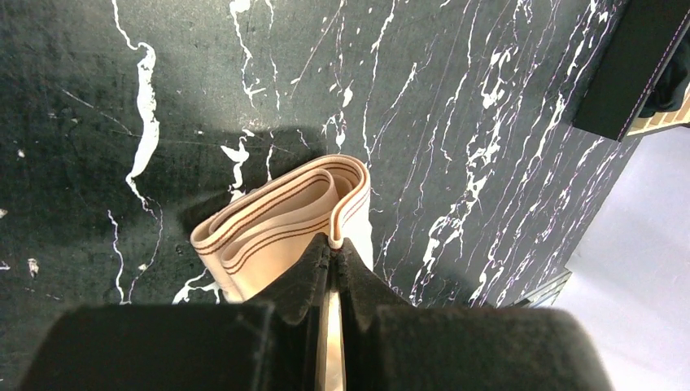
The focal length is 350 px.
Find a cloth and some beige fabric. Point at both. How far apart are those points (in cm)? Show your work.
Cloth: at (665, 101), depth ≈ 31.7 cm
Beige fabric: at (250, 242), depth ≈ 15.2 cm
Offset in the image plane ≈ 35.2 cm
Depth offset = 31.7 - 15.2 = 16.5 cm
Total distance = √(offset in the image plane² + depth offset²) = √(35.2² + 16.5²) = 38.9 cm
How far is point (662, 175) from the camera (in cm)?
61.7
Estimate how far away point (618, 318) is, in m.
0.701
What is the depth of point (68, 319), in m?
0.033
